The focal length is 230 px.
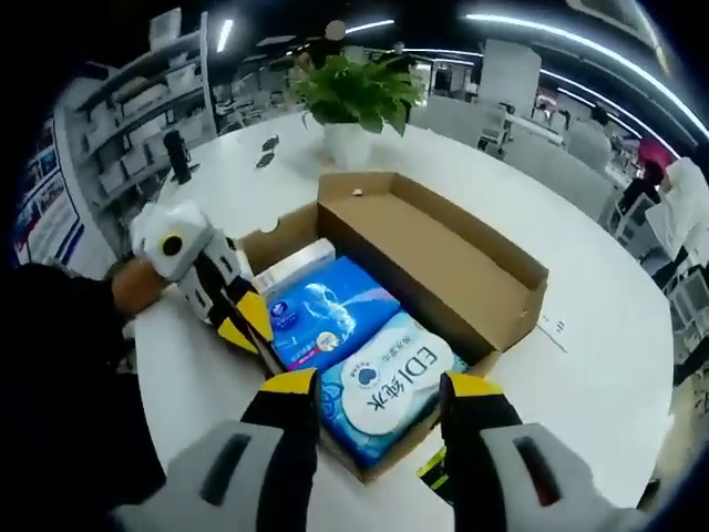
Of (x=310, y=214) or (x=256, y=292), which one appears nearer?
(x=256, y=292)

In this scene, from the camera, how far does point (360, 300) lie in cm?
24.5

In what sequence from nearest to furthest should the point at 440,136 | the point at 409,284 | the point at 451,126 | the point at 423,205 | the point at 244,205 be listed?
the point at 409,284 → the point at 423,205 → the point at 244,205 → the point at 440,136 → the point at 451,126

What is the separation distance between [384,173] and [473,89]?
5.361 metres

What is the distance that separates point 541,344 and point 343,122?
64.4cm

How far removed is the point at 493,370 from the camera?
0.249 m

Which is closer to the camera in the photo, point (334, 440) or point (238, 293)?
point (334, 440)

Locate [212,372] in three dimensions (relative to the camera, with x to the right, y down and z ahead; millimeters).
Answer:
(-212, 135, 236)

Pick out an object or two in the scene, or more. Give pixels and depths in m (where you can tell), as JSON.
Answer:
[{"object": "green-and-black pouch", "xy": [433, 476]}, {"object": "tissue pack", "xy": [382, 389], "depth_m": 0.178}, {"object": "open shoe box", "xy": [478, 283], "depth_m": 0.251}]

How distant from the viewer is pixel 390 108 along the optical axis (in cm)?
49.8

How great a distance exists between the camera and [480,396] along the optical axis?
0.277 feet

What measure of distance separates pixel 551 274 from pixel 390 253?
1.137 ft

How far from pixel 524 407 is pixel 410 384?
17.9 centimetres

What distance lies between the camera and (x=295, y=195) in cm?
50.6

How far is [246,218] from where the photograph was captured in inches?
17.68

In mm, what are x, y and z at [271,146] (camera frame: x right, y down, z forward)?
(-398, -496, 775)

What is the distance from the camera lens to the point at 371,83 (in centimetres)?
43.6

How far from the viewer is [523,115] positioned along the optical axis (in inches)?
126.66
